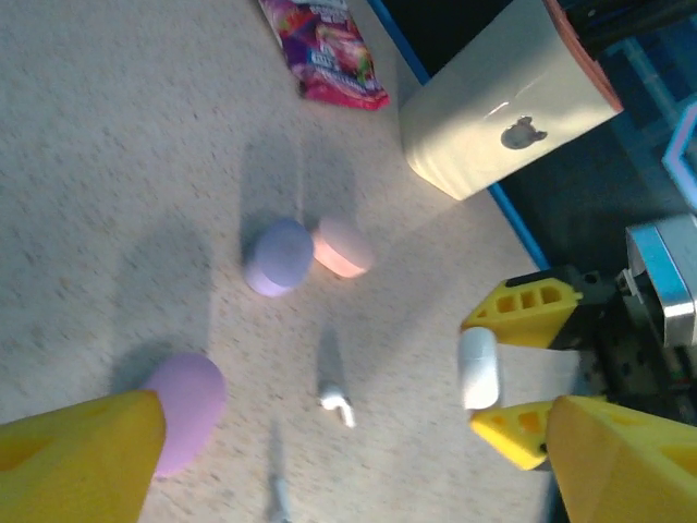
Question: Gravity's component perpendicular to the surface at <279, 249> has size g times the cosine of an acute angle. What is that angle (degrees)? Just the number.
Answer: 2

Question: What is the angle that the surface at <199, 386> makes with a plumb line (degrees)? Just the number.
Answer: 86

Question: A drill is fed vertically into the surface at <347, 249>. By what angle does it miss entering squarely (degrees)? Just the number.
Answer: 3

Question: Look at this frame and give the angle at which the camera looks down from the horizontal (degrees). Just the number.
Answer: 41

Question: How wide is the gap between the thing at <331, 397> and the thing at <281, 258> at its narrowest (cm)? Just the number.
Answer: 6.7

